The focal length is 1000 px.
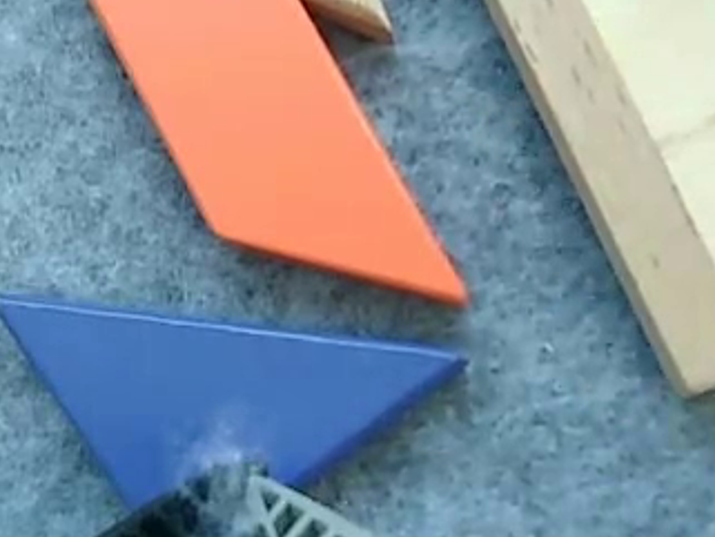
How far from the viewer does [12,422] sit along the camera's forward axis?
143 mm

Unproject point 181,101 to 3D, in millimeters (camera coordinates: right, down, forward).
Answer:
(-24, -23, 138)

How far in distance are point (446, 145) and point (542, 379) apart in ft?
0.114

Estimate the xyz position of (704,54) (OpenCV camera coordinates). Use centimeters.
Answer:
(4.5, -2.7, 13.7)

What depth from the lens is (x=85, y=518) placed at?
0.459ft

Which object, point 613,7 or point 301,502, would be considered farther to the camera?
point 613,7

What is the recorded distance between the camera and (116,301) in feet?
0.475

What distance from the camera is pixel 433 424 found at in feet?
0.447

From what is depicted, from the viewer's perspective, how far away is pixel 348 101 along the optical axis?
0.444ft

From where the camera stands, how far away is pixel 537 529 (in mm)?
132

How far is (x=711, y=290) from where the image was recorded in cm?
12.7

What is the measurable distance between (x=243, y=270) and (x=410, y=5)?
44 millimetres

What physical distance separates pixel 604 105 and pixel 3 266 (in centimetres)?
8.8

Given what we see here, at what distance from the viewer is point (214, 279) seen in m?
0.144

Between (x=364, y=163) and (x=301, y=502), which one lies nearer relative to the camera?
(x=301, y=502)

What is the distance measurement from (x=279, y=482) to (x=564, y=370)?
41mm

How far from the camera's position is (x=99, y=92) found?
150mm

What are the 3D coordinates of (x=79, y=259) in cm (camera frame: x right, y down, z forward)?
(-4.1, -0.1, 14.6)

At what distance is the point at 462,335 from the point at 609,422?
0.072 ft
